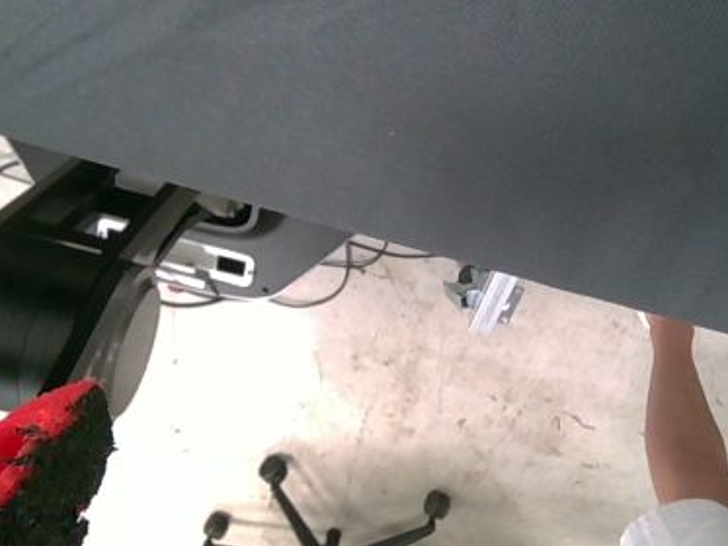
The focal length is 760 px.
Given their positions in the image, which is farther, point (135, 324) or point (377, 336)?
point (377, 336)

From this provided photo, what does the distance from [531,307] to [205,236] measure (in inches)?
26.26

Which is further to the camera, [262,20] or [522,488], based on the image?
[522,488]

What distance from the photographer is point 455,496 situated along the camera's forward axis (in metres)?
1.810

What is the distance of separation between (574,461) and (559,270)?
5.029 feet

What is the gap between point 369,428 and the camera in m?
1.686

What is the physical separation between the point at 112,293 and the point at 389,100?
356mm

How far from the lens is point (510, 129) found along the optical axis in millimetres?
205

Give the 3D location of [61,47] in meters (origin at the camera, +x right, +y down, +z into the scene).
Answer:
(-0.084, -0.062, 0.209)

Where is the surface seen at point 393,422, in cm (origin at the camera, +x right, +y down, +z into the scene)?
(6.6, 32.4, 166.3)

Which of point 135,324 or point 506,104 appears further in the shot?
point 135,324

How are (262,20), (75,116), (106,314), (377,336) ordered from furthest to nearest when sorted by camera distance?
(377,336) → (106,314) → (75,116) → (262,20)

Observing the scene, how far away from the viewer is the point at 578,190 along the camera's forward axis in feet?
0.703

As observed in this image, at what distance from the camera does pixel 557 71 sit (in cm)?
19.2

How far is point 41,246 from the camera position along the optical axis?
52.7 centimetres

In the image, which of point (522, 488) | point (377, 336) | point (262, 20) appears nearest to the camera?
point (262, 20)

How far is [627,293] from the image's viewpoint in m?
0.236

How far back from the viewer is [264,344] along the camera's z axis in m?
1.558

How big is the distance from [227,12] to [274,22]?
0.041 feet

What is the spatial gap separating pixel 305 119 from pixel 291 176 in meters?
0.021

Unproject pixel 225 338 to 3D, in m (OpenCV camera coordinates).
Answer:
(-0.280, 0.132, 1.565)

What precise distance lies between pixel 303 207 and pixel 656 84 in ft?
0.357

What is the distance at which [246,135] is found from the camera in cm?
22.0
